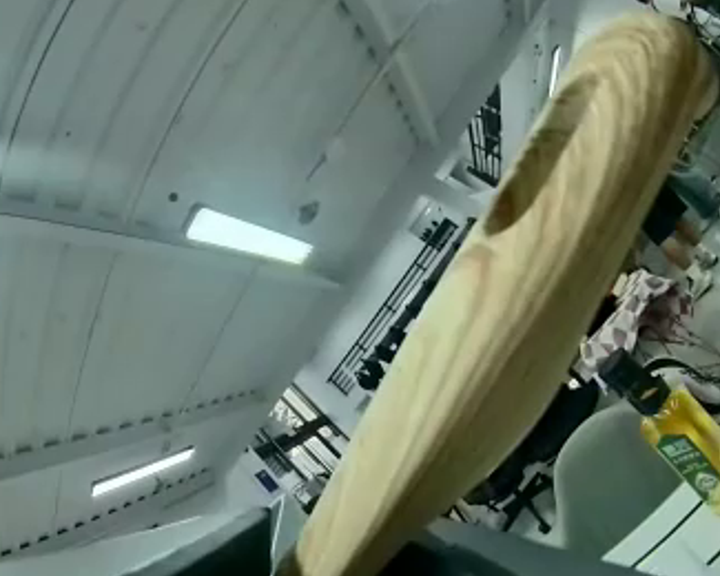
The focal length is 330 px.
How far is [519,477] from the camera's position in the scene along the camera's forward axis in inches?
66.14

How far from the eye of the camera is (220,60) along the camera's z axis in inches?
62.43

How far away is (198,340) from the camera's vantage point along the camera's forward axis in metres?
2.669

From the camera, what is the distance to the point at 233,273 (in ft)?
8.518

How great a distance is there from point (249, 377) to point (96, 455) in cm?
195.8

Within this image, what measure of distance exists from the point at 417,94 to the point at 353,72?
68.7 centimetres

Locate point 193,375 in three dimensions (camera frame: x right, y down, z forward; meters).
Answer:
(-1.587, 0.805, 2.871)

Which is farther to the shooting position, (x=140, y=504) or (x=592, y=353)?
(x=140, y=504)

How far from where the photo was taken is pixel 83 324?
5.455 feet

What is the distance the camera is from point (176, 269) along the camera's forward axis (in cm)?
209.0

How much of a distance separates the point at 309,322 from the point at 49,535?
4024mm

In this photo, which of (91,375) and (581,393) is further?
(91,375)

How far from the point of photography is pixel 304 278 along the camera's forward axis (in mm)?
3143

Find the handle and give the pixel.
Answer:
(499,317)

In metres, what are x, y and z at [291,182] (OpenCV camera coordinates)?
(-0.520, -0.830, 2.576)

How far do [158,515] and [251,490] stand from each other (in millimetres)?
1434

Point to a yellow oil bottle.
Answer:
[696, 441]

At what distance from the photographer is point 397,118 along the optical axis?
315.3 centimetres

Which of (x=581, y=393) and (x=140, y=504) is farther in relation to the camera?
(x=140, y=504)
